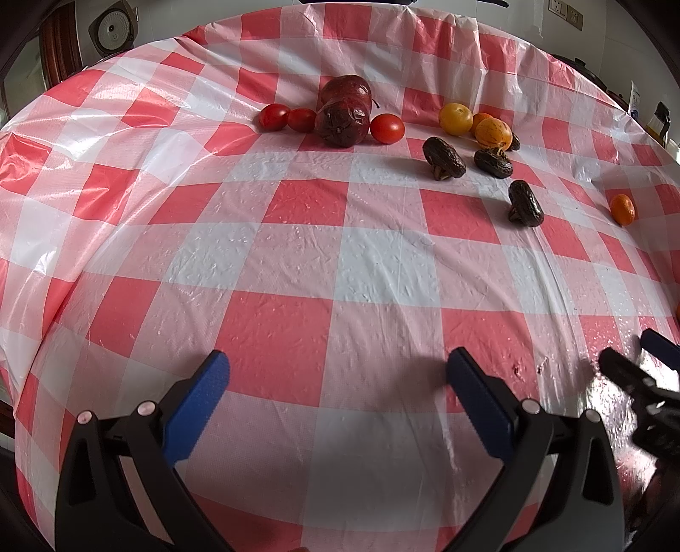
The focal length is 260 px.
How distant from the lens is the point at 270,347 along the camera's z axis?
12.0 cm

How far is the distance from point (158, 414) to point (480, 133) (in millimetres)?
358

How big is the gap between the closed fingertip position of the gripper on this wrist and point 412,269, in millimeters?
62

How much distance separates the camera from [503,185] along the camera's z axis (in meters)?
0.21

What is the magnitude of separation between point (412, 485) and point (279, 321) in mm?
101

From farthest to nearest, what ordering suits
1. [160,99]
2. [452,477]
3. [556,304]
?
1. [160,99]
2. [556,304]
3. [452,477]

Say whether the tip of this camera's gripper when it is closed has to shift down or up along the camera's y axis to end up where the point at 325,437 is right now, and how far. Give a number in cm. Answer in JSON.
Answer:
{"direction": "down", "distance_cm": 3.1}

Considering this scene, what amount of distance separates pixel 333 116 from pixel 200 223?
0.493ft

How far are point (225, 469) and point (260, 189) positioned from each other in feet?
0.64

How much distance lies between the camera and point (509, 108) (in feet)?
0.81

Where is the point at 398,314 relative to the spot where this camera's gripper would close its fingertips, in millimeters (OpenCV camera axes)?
(30, -17, 0)

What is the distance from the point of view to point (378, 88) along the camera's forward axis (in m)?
0.28

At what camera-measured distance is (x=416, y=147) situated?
0.813 feet

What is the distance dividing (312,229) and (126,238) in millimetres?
168

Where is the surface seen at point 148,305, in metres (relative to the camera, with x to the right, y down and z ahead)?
(-0.120, 0.016, 0.133)

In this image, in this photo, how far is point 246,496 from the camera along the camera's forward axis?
0.254ft

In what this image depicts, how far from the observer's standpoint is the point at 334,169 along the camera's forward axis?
0.21 meters

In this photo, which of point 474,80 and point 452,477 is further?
point 474,80

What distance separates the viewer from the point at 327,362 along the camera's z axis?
0.12 m

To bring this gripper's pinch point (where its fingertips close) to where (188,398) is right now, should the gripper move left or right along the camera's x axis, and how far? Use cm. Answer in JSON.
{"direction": "left", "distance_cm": 5.1}

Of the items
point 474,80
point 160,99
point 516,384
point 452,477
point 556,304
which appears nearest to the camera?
point 452,477

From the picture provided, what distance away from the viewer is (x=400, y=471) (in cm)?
8.5

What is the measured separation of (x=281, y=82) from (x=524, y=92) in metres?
0.34

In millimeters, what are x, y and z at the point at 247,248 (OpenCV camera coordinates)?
(-58, -20, 159)

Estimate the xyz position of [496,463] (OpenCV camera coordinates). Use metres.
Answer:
(0.072, 0.084, 0.082)

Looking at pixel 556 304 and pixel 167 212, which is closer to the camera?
pixel 556 304

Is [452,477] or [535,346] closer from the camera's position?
[452,477]
